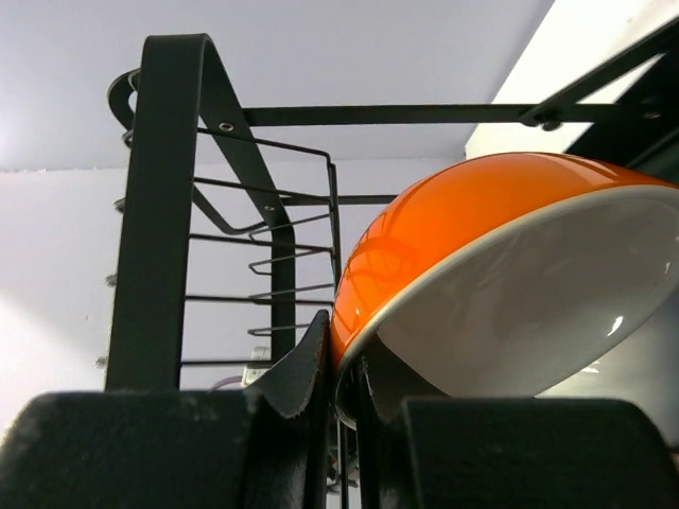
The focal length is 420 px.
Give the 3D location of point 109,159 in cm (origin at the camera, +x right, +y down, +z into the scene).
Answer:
(-41.7, -17.8, 72.4)

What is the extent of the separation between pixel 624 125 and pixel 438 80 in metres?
0.39

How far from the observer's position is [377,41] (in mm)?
470

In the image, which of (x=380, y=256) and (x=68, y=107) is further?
(x=68, y=107)

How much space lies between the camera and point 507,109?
171 mm

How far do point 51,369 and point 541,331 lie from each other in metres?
0.78

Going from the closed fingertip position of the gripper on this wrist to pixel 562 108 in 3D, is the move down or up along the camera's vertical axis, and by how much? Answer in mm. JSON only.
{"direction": "up", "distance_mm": 80}

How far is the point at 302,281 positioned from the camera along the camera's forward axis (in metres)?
0.74

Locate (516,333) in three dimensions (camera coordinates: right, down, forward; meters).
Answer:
(0.069, 0.030, 0.170)

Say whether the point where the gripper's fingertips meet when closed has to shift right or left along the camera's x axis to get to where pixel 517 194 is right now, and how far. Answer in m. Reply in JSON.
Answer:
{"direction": "right", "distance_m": 0.039}

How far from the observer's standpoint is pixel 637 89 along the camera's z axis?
17.2cm

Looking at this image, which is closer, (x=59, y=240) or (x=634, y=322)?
(x=634, y=322)

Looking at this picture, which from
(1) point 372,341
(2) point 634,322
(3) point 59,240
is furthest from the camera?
(3) point 59,240

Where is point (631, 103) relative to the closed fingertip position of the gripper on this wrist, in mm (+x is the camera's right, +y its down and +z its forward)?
(125, -87, 30)

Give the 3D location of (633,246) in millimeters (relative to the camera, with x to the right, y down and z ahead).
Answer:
(93, -5, 134)

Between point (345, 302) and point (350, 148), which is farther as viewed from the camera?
point (350, 148)

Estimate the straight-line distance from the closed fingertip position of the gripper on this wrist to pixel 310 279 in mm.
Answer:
593

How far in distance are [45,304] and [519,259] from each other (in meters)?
0.80

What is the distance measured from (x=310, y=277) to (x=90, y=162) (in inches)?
17.25

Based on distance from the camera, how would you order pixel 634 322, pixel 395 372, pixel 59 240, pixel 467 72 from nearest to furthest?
pixel 395 372
pixel 634 322
pixel 467 72
pixel 59 240

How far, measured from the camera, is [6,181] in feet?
2.44

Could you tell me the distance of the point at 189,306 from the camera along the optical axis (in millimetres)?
723

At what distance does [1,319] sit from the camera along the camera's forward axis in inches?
27.31

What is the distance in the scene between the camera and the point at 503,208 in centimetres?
9.2

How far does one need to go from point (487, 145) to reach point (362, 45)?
24.3cm

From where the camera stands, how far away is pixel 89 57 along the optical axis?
1.597 ft

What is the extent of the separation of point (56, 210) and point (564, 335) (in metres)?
0.84
